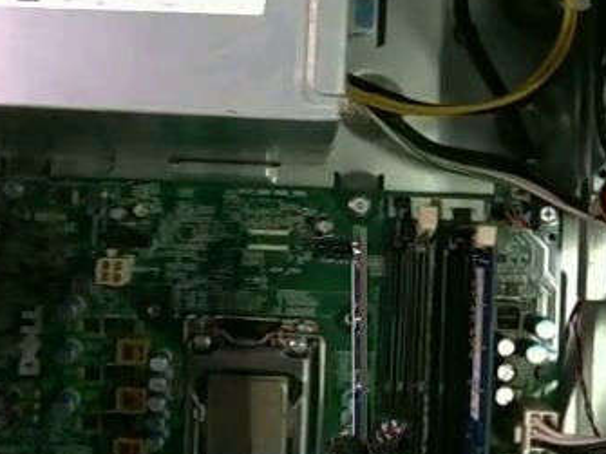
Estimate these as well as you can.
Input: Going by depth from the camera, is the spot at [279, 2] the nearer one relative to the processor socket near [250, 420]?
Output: Yes
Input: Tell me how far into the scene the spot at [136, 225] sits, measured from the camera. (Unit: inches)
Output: 10.9 inches
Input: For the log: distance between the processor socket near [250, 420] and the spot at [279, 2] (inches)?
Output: 7.1 inches
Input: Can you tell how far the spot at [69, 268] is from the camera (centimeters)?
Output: 27.7 centimeters
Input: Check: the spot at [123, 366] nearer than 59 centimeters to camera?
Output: Yes
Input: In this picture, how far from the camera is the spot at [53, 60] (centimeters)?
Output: 13.3 centimeters
